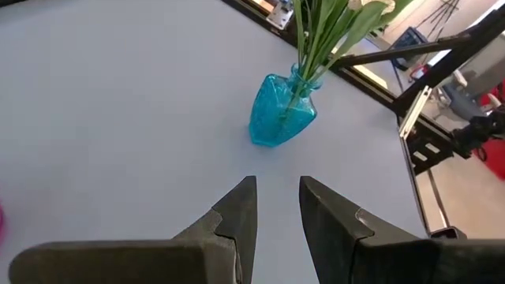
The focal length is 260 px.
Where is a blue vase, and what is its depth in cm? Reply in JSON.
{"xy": [285, 113], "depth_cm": 34.0}
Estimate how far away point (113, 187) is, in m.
0.260
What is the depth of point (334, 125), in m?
0.535
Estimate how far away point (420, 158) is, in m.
0.808
